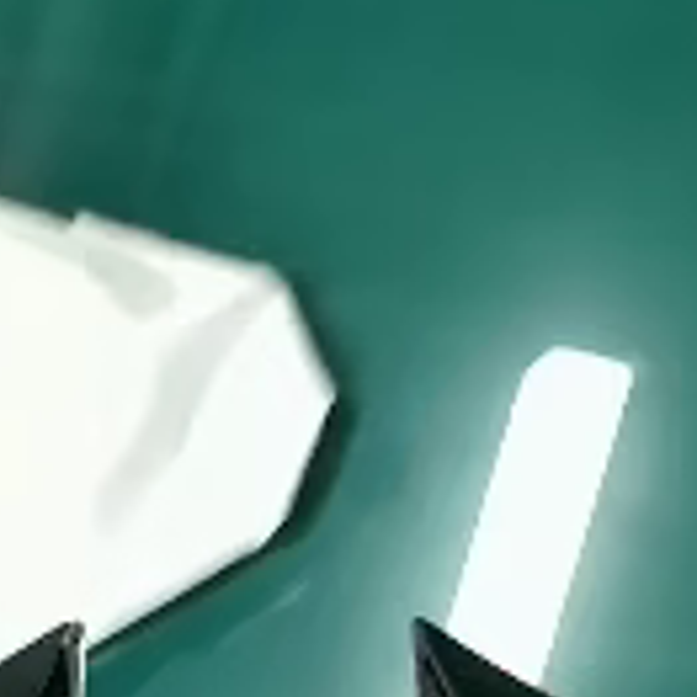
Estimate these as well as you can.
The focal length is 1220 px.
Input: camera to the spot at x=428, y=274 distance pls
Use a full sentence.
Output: The camera sees the spot at x=428, y=274 at a depth of 43.1 cm.
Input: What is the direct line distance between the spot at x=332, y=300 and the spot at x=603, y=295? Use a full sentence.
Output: The vector from the spot at x=332, y=300 to the spot at x=603, y=295 has a length of 9.3 cm.
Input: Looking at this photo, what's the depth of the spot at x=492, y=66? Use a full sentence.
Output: The distance from the camera to the spot at x=492, y=66 is 43.8 cm.
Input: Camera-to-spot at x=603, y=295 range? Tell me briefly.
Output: The depth of the spot at x=603, y=295 is 40.4 cm.
